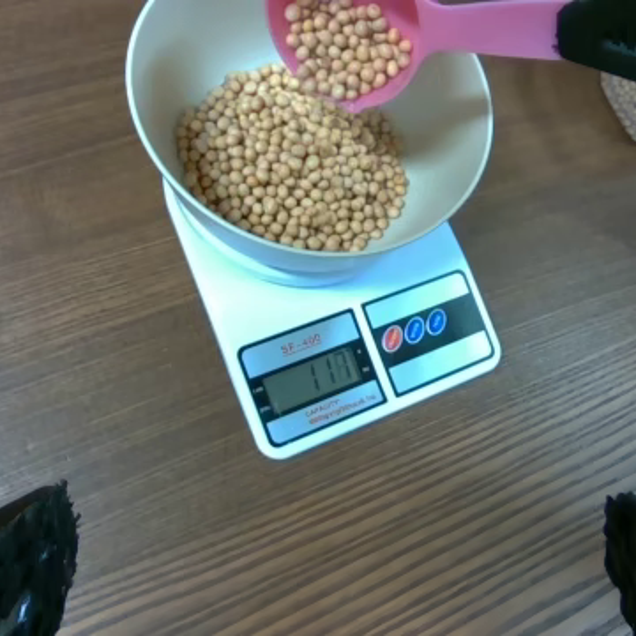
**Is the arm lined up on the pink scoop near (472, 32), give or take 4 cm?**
No.

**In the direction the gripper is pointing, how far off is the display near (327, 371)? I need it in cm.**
19.8

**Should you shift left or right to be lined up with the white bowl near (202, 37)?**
left

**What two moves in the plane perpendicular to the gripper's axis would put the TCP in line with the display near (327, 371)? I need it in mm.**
left by 15, then down by 92

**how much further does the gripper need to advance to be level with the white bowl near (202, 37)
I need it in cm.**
24.9

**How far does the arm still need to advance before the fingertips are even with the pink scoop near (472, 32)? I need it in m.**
0.169

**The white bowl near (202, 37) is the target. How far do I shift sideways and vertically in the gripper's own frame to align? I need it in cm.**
left by 7.7, then up by 7.3

